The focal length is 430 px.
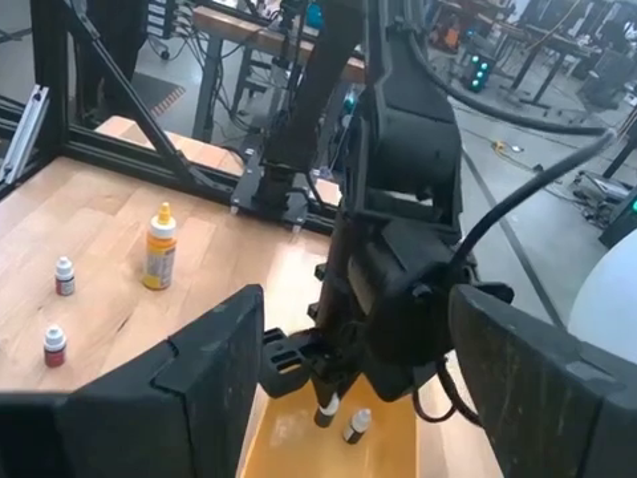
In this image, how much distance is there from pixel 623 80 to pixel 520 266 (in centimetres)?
297.5

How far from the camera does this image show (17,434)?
1.37 inches

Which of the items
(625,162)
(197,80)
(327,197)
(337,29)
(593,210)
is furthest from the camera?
(625,162)

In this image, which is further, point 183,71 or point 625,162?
point 625,162

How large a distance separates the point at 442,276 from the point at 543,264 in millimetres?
2965

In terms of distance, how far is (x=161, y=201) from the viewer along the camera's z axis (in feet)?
2.220

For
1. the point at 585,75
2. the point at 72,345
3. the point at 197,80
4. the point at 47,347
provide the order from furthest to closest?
the point at 585,75 > the point at 197,80 > the point at 72,345 > the point at 47,347

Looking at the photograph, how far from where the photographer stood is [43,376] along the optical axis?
403 millimetres

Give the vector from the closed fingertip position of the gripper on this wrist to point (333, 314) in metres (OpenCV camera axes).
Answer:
(0.005, 0.044, 0.248)

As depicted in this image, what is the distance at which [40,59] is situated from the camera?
0.598m

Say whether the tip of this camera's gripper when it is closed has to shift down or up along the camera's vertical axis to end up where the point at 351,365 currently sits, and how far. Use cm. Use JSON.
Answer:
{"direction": "down", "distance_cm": 8.8}

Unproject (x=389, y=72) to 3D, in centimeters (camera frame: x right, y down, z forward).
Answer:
(5.1, -12.1, 31.1)

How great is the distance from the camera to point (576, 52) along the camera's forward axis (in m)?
4.658

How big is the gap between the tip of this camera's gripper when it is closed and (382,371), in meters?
0.200

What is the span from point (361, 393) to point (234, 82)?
277.2cm

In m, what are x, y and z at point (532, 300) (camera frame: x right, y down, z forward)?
(1.221, 0.351, 2.470)

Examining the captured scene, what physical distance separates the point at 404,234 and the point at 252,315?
195mm

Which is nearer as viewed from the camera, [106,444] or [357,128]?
[106,444]

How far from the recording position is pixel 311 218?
0.736 m

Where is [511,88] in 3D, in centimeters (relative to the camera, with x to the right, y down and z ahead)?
(228.3, -178.2, 509.5)

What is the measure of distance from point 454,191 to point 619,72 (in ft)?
17.381

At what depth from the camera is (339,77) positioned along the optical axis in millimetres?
537

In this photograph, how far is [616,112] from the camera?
4.421 metres

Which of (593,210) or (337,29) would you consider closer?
(337,29)

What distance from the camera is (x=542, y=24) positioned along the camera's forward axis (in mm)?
4707

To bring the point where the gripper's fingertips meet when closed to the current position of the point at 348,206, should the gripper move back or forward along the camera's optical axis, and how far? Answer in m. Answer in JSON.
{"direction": "forward", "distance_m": 0.185}

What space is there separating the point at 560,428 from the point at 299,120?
57.3 cm
